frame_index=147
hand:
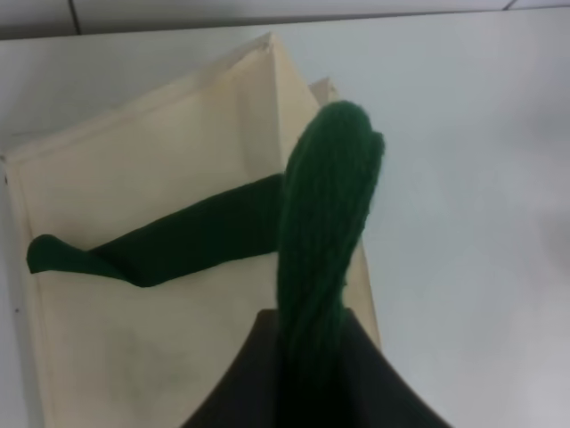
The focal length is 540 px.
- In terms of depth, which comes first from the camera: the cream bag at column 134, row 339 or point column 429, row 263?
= cream bag at column 134, row 339
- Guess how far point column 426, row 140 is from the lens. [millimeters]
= 482
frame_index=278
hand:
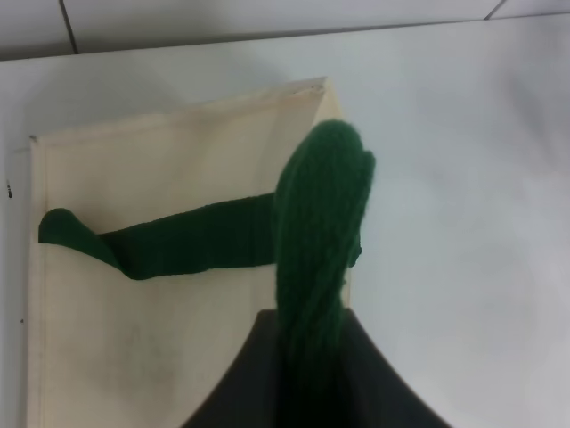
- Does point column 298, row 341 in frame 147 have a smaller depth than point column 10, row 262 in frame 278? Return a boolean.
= True
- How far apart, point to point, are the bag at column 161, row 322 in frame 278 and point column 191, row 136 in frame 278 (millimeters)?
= 148
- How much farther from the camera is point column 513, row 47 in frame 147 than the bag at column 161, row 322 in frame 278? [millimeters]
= 113
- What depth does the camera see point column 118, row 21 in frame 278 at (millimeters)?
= 452
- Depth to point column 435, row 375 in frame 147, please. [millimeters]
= 458
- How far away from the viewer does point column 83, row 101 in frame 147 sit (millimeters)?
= 421
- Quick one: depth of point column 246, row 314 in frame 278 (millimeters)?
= 402
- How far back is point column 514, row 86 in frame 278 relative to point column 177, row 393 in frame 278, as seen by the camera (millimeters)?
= 138
